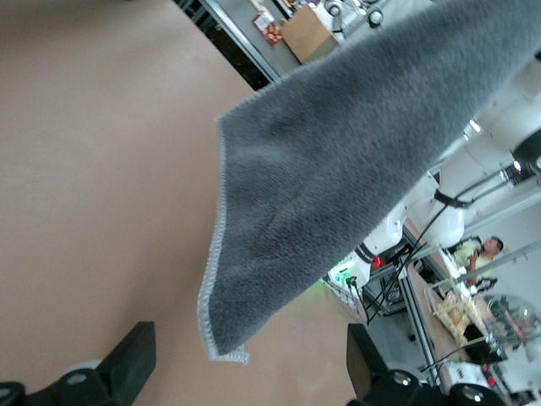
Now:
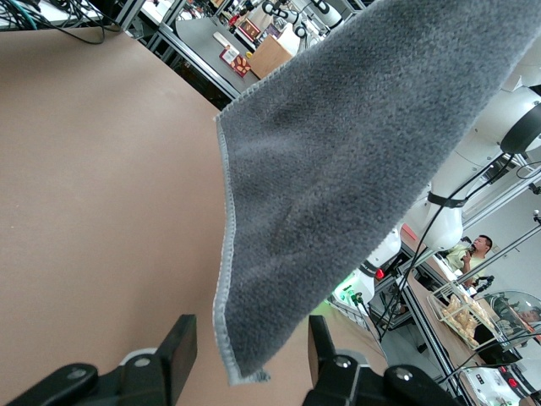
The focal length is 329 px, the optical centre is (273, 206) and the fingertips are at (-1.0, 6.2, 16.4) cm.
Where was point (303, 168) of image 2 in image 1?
[289, 180]
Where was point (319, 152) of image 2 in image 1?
[305, 167]
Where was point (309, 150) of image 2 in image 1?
[297, 163]
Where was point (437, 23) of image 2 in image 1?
[417, 64]
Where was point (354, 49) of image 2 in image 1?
[345, 76]
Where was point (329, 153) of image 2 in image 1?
[312, 170]
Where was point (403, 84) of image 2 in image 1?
[381, 118]
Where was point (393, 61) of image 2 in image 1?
[378, 93]
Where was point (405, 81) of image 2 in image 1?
[383, 116]
